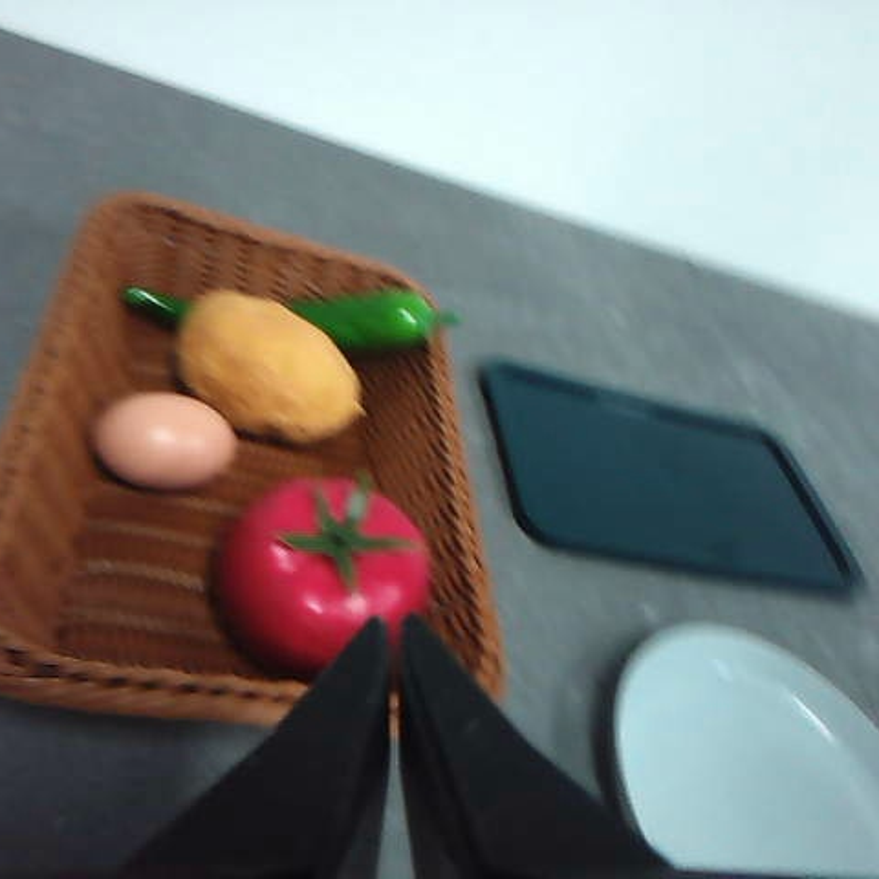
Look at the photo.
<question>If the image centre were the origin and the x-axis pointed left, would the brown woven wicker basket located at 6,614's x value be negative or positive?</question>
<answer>positive</answer>
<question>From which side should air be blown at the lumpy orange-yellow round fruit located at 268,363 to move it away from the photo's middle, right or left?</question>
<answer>right</answer>
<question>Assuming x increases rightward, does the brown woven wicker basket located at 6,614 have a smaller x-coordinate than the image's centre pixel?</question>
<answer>yes</answer>
